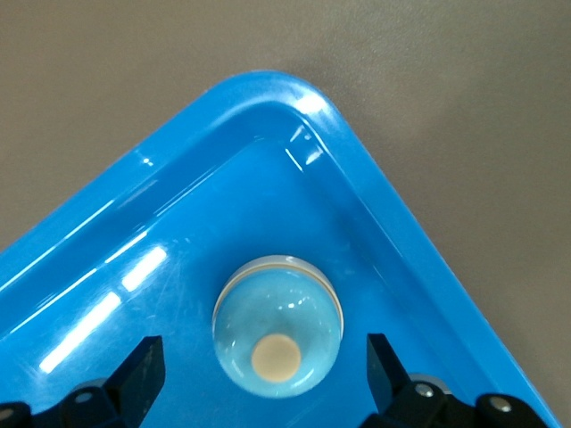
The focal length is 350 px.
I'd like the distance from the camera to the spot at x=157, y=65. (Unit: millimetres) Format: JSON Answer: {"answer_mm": 168}
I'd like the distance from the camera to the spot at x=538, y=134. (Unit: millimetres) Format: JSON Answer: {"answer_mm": 173}
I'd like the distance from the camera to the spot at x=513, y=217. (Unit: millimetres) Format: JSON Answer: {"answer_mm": 177}
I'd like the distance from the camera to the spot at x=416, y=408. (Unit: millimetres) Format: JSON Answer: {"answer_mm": 96}
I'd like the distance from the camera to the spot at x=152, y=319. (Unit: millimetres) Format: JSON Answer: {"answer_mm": 178}
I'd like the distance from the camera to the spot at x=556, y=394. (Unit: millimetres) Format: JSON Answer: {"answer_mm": 188}
